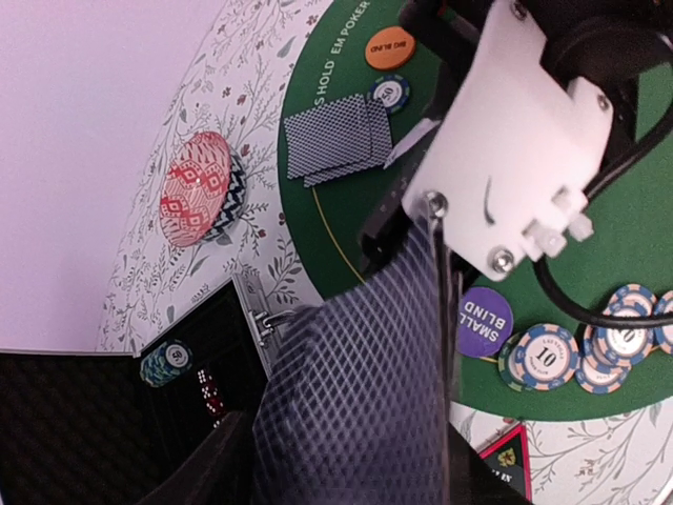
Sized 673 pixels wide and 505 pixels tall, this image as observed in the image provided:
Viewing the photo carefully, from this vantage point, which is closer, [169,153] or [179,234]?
[179,234]

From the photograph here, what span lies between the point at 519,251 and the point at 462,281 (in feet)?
0.059

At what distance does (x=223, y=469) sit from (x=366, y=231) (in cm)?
6.9

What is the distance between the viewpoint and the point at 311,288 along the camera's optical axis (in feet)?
0.987

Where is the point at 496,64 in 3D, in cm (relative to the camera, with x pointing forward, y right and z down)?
(7.5, 4.1, -4.5)

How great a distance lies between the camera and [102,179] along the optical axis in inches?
18.10

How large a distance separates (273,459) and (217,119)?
41.9 cm

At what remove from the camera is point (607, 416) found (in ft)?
0.537

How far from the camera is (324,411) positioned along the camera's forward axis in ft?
0.252

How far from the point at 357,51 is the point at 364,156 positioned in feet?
0.386

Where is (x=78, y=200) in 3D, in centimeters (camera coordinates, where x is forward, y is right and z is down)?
(44.0, -38.1, -7.0)

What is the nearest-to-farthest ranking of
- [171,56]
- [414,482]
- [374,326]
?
[414,482] → [374,326] → [171,56]

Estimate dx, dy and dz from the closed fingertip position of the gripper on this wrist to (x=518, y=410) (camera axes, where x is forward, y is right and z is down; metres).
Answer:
(0.103, 0.120, 0.055)

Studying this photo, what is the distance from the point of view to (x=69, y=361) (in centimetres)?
30.8

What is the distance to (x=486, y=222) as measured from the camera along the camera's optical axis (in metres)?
0.086

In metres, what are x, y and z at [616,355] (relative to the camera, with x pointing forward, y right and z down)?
(0.155, 0.162, 0.062)

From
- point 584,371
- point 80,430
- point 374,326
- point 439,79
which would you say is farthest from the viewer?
point 80,430

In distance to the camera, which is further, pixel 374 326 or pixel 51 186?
pixel 51 186

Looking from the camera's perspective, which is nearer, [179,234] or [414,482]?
[414,482]

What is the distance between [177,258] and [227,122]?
176mm

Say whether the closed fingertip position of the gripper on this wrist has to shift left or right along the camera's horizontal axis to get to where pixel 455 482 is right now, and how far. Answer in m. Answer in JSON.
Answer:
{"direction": "right", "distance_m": 0.024}

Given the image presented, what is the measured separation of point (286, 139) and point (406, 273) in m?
0.286

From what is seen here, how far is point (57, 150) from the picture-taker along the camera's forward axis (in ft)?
1.269

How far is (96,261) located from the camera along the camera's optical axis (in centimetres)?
49.7

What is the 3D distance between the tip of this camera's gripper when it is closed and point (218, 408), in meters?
0.271

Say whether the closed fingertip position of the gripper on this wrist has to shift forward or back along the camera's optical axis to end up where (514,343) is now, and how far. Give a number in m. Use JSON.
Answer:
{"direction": "forward", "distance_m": 0.107}

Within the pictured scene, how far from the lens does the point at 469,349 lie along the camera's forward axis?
0.220 metres
